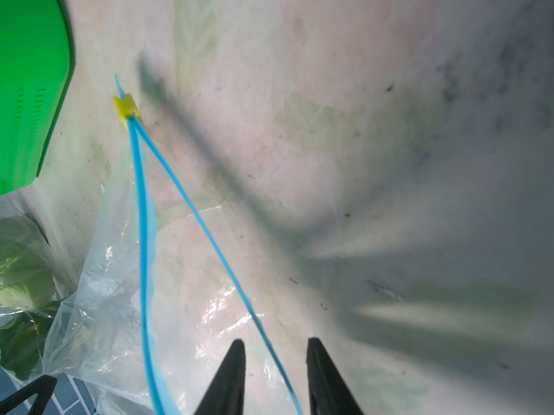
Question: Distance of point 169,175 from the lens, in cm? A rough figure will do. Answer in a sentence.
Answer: Along the camera's viewing axis, point 169,175 is 14 centimetres out.

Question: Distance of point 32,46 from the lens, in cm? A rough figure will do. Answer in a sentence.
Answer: Along the camera's viewing axis, point 32,46 is 13 centimetres out.

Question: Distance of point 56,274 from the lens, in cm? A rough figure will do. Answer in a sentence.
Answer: Along the camera's viewing axis, point 56,274 is 43 centimetres out.

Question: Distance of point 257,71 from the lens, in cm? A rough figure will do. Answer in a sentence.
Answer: Along the camera's viewing axis, point 257,71 is 9 centimetres out.

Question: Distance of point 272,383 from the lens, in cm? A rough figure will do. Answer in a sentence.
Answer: Along the camera's viewing axis, point 272,383 is 14 centimetres out.

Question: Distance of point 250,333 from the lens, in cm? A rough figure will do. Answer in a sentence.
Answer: Along the camera's viewing axis, point 250,333 is 14 centimetres out.

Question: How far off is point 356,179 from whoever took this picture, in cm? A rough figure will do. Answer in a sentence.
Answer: Along the camera's viewing axis, point 356,179 is 8 centimetres out.

